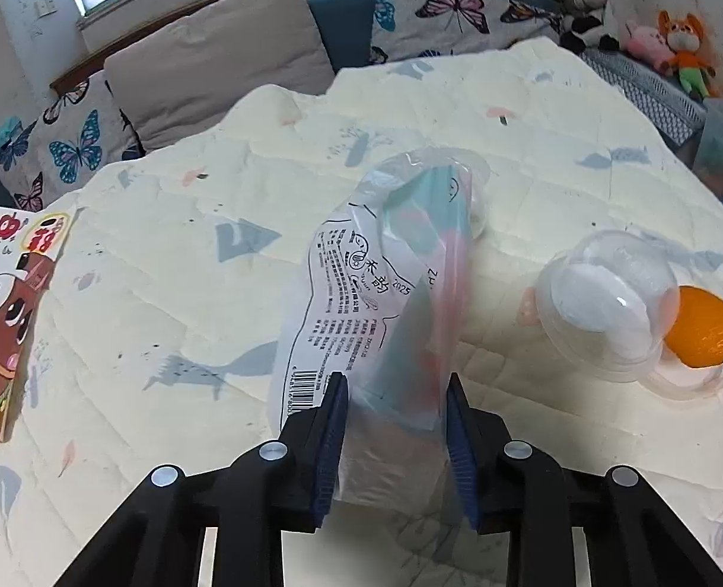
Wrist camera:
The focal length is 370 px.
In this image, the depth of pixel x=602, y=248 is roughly 12.1 centimeters.
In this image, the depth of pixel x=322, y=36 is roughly 84.6 centimeters.
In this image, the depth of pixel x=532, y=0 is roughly 81.0 centimeters.
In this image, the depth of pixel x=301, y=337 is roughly 14.1 centimeters.
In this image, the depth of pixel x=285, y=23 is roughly 73.0 centimeters.
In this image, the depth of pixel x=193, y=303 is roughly 20.3 centimeters.
